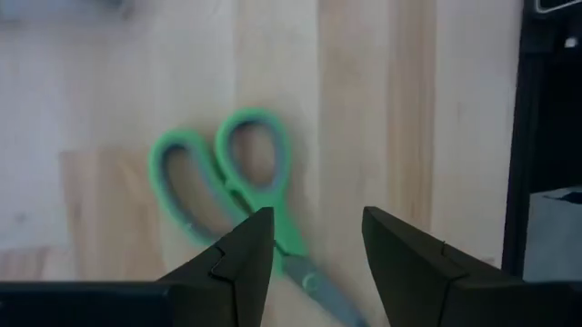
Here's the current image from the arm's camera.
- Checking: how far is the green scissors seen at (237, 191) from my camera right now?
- 0.159 m
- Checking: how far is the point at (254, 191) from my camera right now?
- 0.161 m
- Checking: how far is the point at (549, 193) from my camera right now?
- 0.220 m
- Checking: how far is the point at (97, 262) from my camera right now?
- 0.156 m
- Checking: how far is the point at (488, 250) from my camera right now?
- 0.216 m
